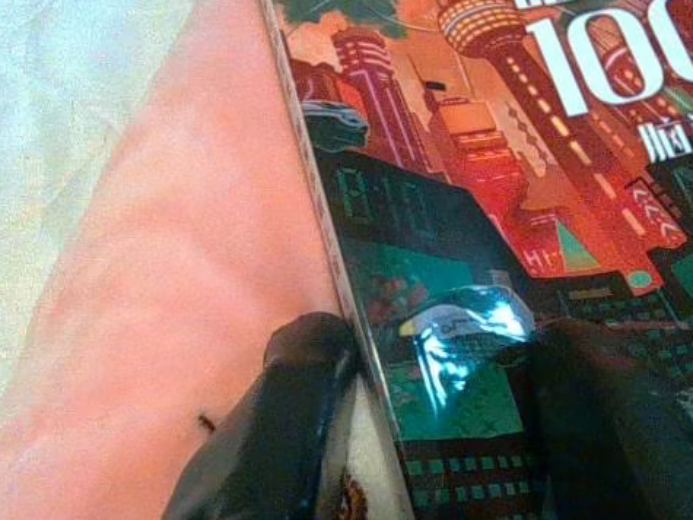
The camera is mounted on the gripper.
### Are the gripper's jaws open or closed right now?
Partly open, around the cover's edge

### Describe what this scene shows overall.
Two dark gripper fingers are at the edge of a glossy illustrated cover, which looks like a book or magazine. The cover shows red and orange city towers above dark green shapes, with large white numerals near the top. To the left is a smooth pink surface, with a pale whitish area beyond it.

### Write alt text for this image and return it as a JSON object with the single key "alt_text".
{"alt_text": "Close-up of dark gripper fingers at the edge of a glossy cover illustrated with red city towers, next to a pink surface."}

### How much is the distance from the book seen at (x=565, y=200) to the spot seen at (x=145, y=376)? Give it in cm.
The distance from the book seen at (x=565, y=200) to the spot seen at (x=145, y=376) is 8.5 cm.

